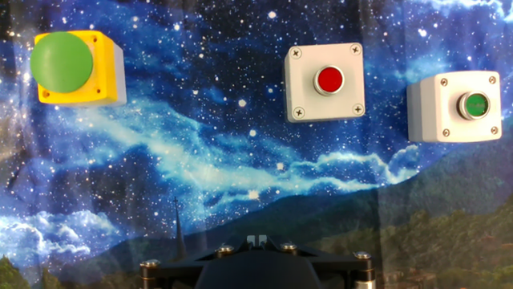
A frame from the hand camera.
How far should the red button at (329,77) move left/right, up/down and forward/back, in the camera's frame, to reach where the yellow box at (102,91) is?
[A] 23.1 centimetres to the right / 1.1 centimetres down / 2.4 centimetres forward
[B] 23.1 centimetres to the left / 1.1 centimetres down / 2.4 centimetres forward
[B]
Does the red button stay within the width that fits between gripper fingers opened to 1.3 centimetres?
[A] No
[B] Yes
[A]
